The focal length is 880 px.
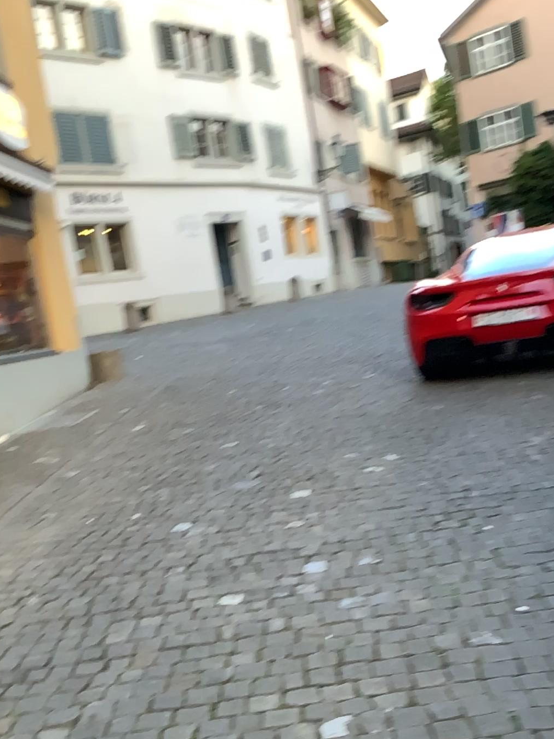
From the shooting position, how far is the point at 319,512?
4.63m

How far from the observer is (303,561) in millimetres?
3934

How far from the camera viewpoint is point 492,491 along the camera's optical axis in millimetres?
4455

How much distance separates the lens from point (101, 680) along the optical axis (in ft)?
10.00

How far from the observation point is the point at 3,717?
2904 mm

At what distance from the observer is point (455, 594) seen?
3.30 m

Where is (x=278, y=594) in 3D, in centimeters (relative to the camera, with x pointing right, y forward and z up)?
(1, 359, -93)

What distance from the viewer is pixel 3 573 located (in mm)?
4436

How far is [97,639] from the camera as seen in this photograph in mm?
3416

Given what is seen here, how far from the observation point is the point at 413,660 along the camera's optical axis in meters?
2.83
